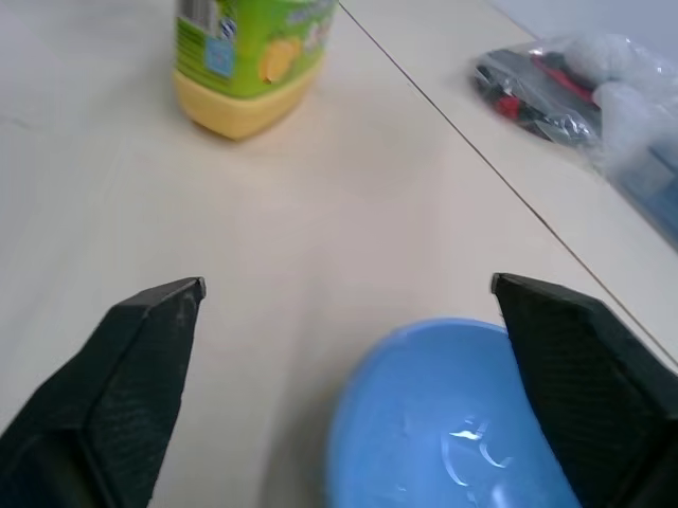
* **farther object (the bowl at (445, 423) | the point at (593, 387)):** The bowl at (445, 423).
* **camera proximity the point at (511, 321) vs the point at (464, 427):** The point at (511, 321).
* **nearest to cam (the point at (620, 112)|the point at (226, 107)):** The point at (226, 107).
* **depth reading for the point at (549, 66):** 48 cm.
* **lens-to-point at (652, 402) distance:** 6 cm.
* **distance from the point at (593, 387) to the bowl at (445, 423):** 13 cm.
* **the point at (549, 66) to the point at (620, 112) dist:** 9 cm.
